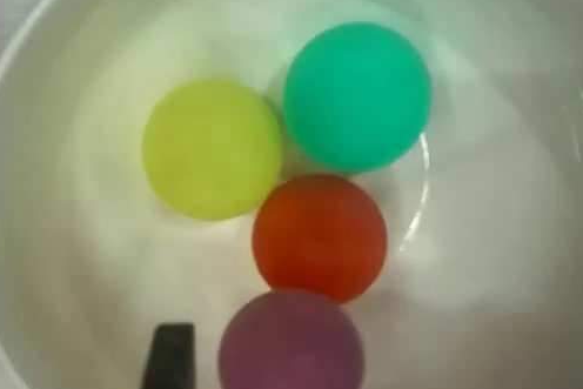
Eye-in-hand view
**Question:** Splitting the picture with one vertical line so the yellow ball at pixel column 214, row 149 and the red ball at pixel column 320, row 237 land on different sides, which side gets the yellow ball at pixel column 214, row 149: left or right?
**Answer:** left

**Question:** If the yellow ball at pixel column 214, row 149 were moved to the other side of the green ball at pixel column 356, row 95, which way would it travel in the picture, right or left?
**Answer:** right

